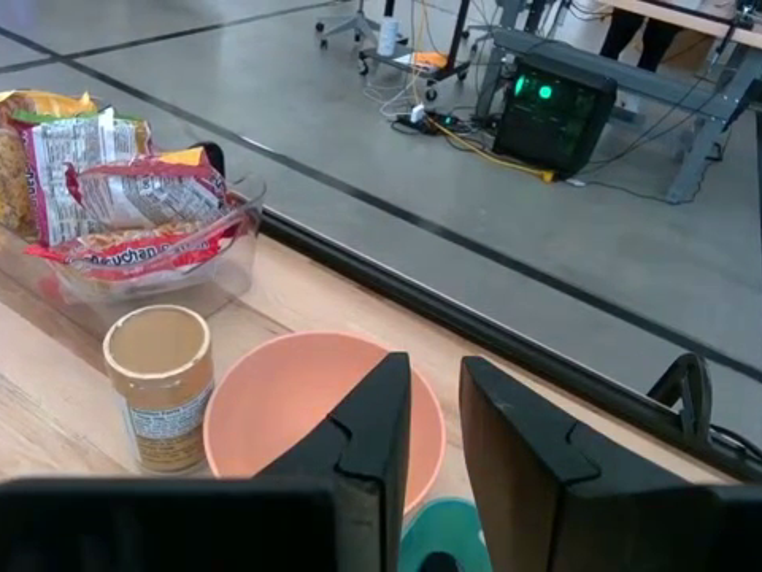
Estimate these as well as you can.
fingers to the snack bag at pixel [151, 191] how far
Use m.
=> 0.359 m.
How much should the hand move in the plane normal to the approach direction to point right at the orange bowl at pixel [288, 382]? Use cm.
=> 8.5 cm left, 14.0 cm down.
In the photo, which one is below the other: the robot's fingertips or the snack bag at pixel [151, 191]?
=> The robot's fingertips.
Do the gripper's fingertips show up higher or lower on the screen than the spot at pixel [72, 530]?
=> Higher.
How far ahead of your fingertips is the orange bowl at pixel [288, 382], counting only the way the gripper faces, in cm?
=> 23.3 cm.
